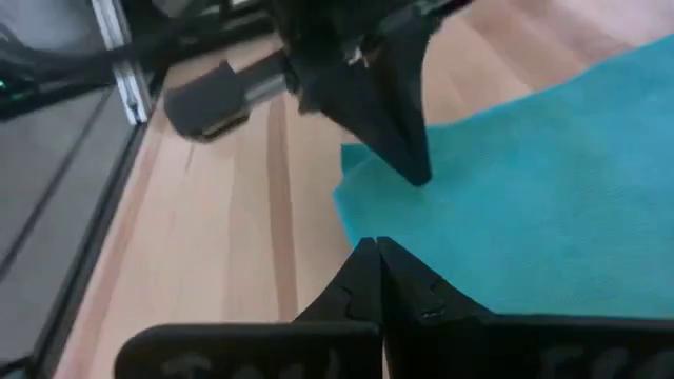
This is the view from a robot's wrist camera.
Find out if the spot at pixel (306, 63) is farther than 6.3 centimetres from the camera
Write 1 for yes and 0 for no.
1

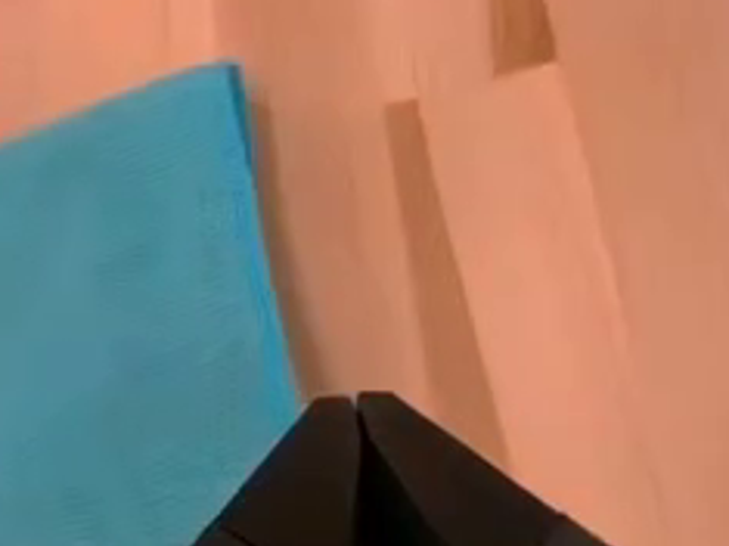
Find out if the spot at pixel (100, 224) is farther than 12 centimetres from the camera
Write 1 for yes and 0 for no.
1

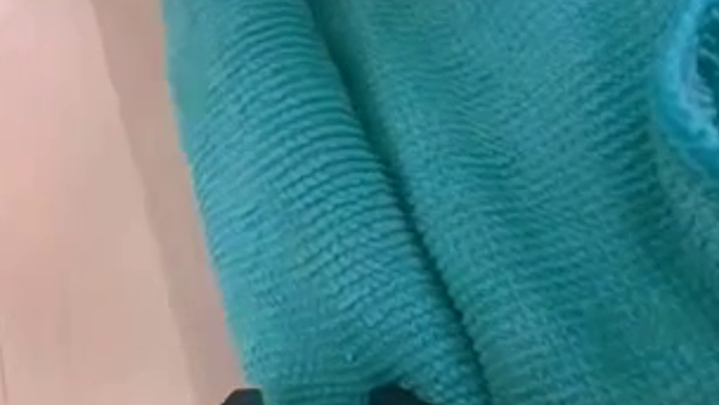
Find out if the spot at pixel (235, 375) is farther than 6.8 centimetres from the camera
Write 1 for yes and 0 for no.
1

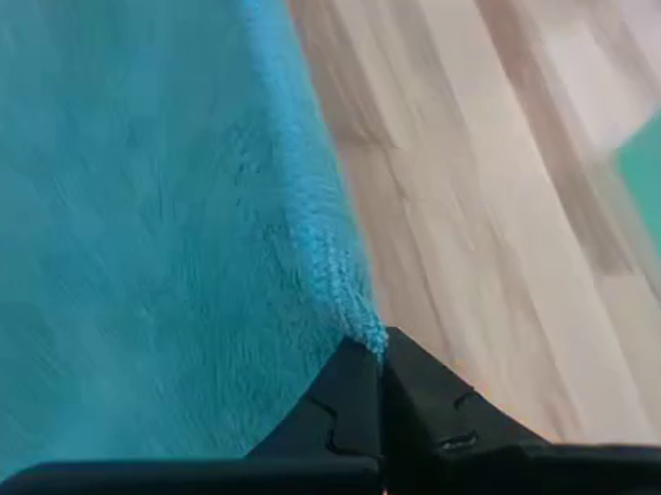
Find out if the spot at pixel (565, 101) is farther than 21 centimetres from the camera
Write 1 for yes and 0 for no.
1

